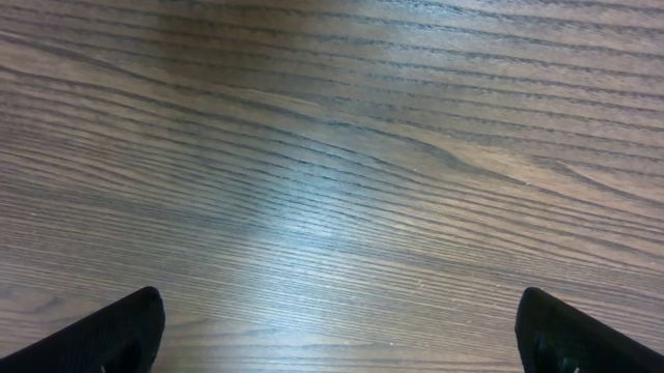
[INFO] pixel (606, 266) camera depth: 7.8 in
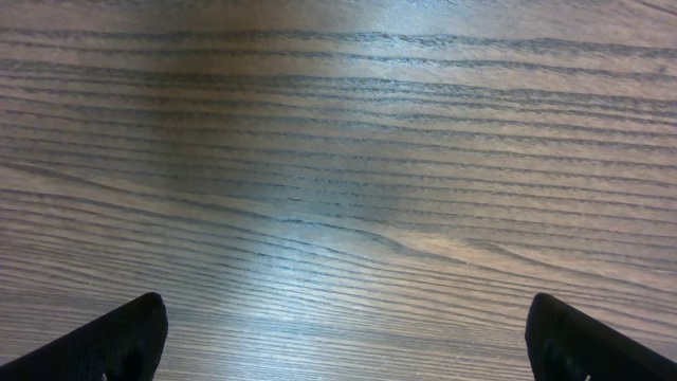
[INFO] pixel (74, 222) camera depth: 6.4 in
